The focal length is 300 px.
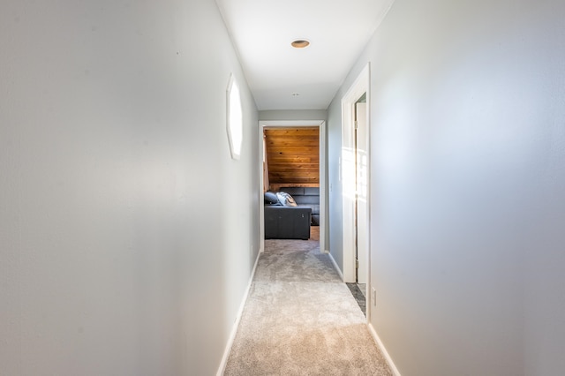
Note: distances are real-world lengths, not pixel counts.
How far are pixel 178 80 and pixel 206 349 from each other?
4.19 ft

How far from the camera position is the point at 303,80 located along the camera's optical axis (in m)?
3.29

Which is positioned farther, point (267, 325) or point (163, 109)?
point (267, 325)

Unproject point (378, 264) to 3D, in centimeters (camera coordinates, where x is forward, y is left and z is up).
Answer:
(219, -69, -55)

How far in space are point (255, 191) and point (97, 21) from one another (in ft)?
11.6

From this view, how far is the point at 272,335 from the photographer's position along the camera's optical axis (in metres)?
2.31

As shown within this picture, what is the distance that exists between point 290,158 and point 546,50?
7.30 metres

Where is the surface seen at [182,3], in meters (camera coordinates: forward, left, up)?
(1.22, 0.40, 0.74)

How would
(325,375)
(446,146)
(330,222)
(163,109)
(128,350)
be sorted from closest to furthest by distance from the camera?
(128,350)
(163,109)
(446,146)
(325,375)
(330,222)

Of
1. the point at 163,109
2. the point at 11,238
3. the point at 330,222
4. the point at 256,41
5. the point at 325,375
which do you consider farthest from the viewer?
the point at 330,222

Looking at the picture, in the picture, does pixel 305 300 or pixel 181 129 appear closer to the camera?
pixel 181 129

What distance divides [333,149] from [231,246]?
93.4 inches

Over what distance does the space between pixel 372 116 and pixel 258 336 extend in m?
1.86

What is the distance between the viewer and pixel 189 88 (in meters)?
1.29

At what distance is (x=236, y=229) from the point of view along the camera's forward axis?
2.48 meters

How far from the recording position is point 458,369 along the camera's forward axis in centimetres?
116

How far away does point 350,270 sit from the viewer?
3502 millimetres

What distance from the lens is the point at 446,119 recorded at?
126cm

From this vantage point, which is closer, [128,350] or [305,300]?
[128,350]

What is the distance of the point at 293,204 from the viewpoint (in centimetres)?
677

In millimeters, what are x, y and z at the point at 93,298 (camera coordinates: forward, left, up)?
(639, 398, -233)

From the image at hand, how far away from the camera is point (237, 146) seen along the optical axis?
256cm

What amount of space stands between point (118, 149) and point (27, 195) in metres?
0.28
